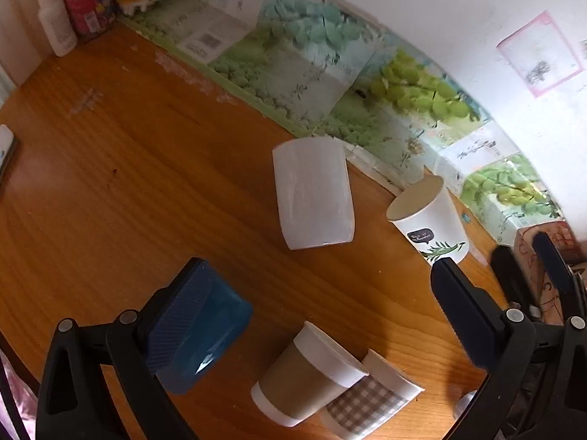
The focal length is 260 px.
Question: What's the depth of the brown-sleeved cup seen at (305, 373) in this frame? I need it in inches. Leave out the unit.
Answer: 6.2

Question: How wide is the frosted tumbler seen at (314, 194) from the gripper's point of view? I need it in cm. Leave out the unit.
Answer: 6.2

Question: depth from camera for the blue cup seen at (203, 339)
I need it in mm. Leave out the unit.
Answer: 147

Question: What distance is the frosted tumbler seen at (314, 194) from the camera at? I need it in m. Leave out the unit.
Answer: 0.209

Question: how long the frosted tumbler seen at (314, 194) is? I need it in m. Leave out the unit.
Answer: 0.090

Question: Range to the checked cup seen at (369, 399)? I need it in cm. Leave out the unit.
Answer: 16.3

